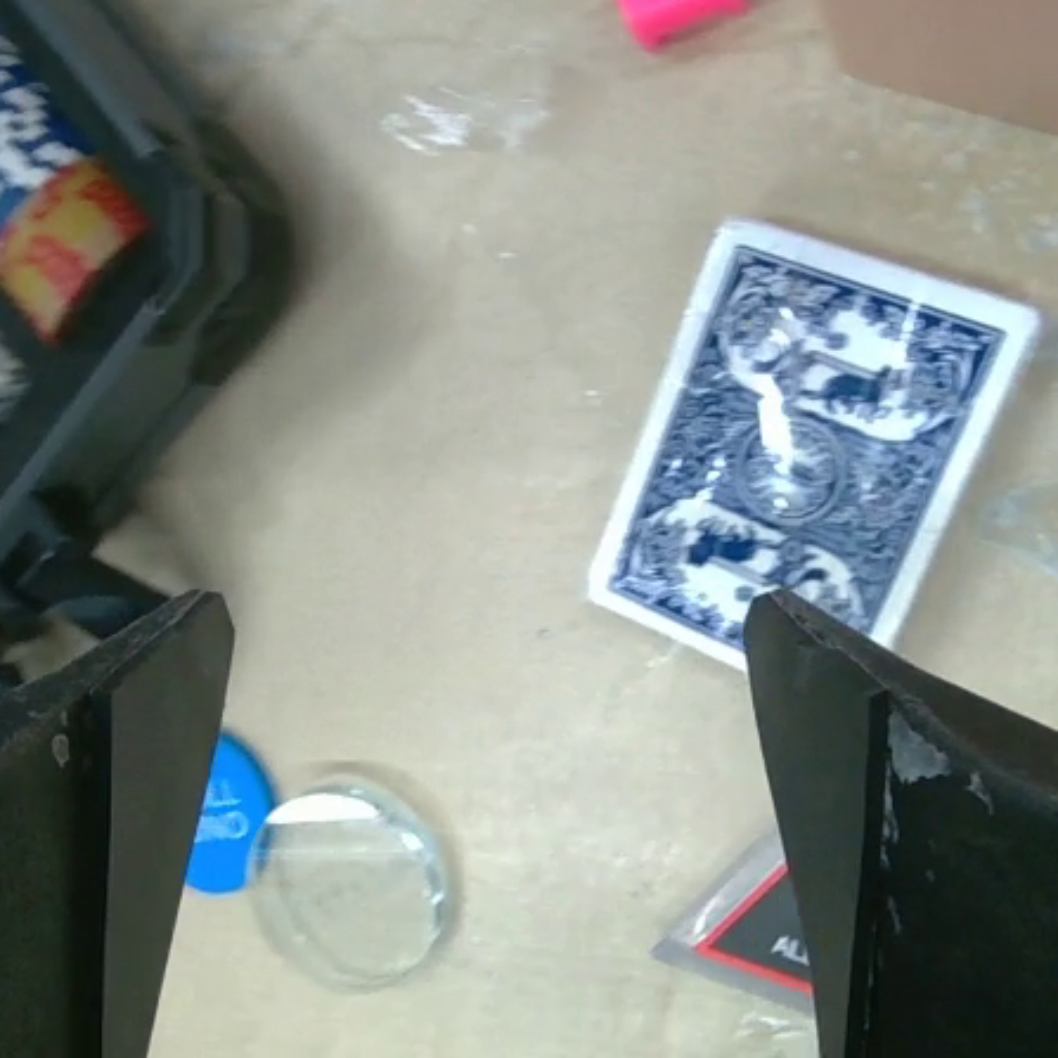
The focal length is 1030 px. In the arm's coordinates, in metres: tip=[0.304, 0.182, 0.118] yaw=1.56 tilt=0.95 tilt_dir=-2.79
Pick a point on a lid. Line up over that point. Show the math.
Lid: at (237, 784)
Spot straight below the gripper: (660, 564)
Error right in the picture: about -0.131 m
Error up in the picture: about -0.071 m
Picture right, in the arm's axes = (cos(yaw), sin(yaw)) = (cos(1.56), sin(1.56)) = (0.011, 1.000)
Picture up, in the arm's axes = (-sin(yaw), cos(yaw)) = (-1.000, 0.011)
Move = error right * picture right + error up * picture up = -0.131 * (0.011, 1.000) + (-0.071) * (-1.000, 0.011) = (0.070, -0.132) m
Target = tip + move = (0.304, 0.182) + (0.070, -0.132) = (0.374, 0.050) m
Length of the move = sqrt(0.070^2 + (-0.132)^2) = 0.149 m
Lined up to begin with (within 0.02 m)? 0.149 >= 0.02, so no
